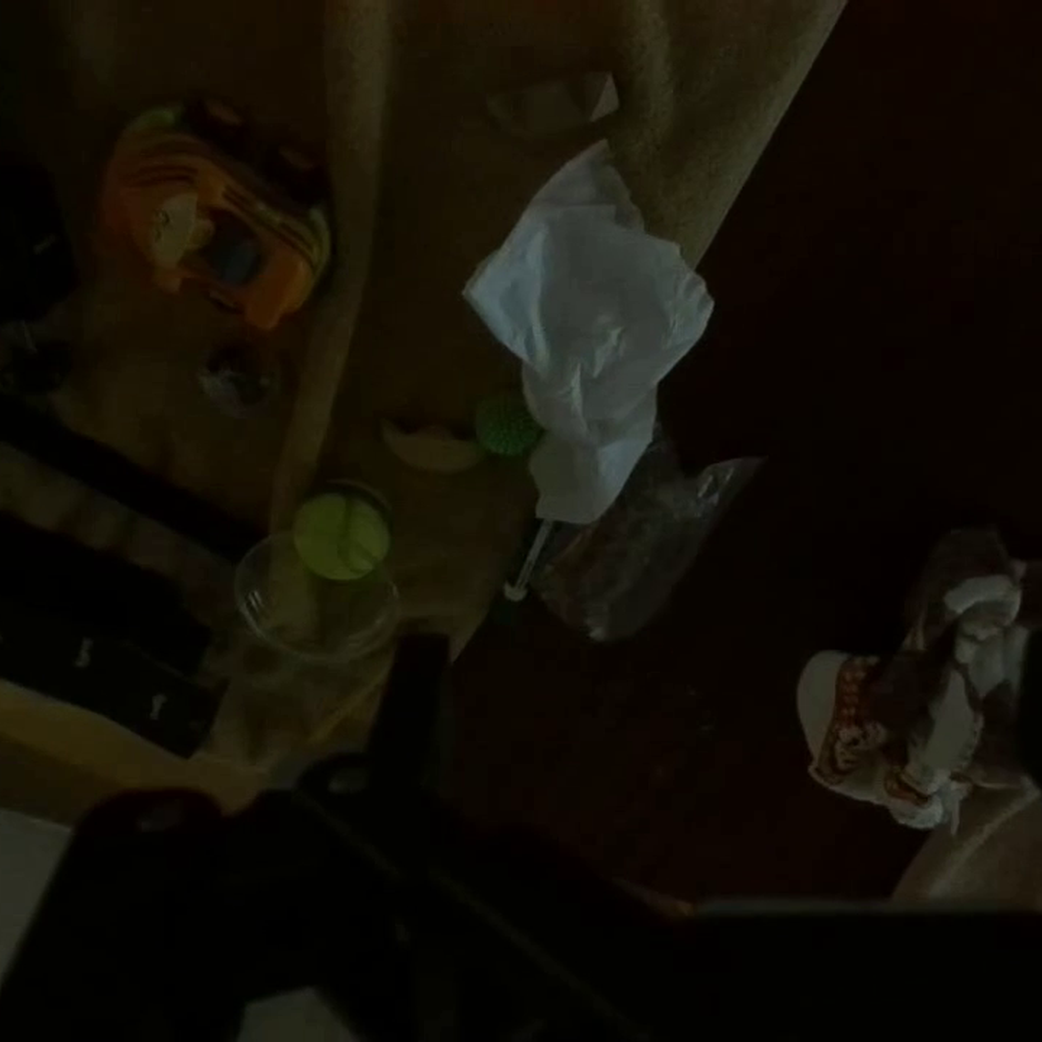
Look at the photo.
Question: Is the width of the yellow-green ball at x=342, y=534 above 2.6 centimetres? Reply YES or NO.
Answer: YES.

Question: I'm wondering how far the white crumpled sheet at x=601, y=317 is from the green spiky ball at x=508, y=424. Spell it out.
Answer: Ten centimetres.

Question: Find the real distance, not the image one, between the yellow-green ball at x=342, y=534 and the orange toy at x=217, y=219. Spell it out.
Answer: Twenty centimetres.

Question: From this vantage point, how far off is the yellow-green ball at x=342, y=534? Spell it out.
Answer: Sixty-five centimetres.

